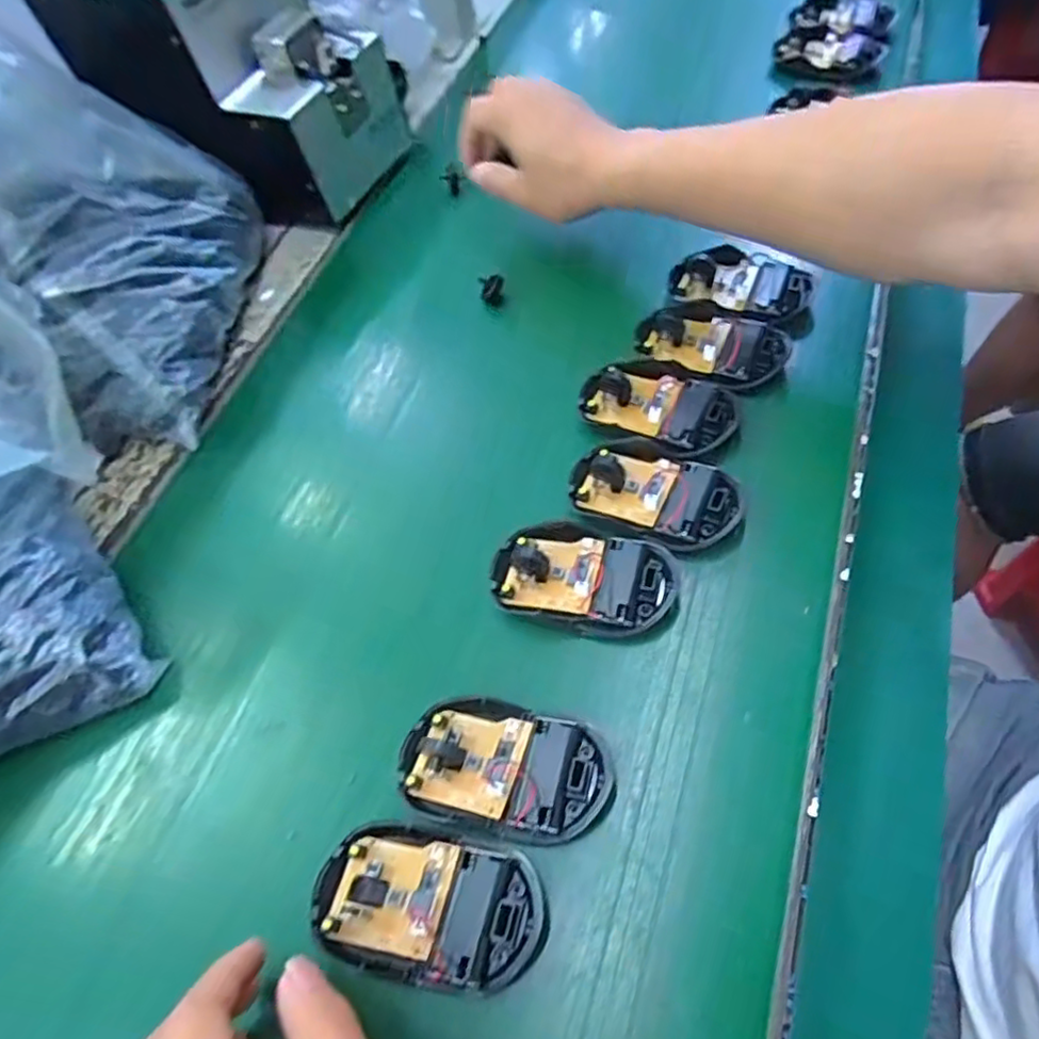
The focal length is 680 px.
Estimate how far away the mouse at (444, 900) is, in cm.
28.2
